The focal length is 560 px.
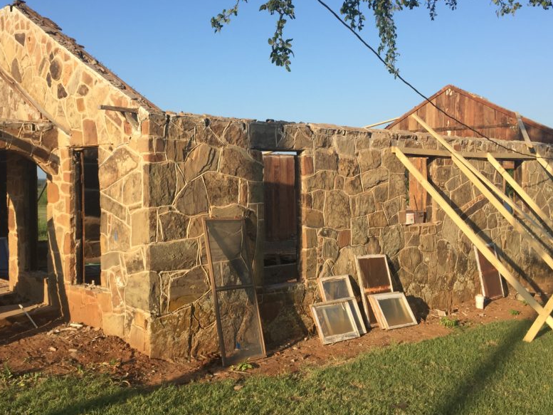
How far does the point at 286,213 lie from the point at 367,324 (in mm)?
6203

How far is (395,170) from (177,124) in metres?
3.73

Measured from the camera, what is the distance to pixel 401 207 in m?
8.69

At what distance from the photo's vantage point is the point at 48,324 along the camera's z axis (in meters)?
7.25

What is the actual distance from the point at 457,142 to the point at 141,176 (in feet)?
18.7

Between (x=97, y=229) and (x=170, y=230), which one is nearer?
(x=170, y=230)

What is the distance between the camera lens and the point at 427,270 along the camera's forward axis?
29.7 ft

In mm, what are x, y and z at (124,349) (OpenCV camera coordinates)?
(-1712, 1599, 6299)

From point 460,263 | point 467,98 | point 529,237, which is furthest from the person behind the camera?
point 467,98

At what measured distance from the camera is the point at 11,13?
815 cm

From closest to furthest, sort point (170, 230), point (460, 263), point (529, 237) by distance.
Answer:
point (170, 230)
point (529, 237)
point (460, 263)

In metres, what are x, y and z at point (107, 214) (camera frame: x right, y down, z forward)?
(-2.06, 0.09, 6.76)

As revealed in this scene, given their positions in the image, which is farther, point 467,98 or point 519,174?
point 467,98

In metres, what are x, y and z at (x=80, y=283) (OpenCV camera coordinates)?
(-2.64, 1.02, 7.45)

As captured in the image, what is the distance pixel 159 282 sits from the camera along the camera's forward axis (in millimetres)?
6152

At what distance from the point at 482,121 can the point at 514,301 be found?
6.12 meters

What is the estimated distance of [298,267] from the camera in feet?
24.9

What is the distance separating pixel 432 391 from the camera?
5.52m

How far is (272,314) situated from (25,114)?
4.51 metres

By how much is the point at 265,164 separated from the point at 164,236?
809 cm

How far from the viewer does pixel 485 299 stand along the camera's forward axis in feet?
32.6

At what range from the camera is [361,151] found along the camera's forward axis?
8144 mm

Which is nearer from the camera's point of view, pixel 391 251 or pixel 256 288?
pixel 256 288
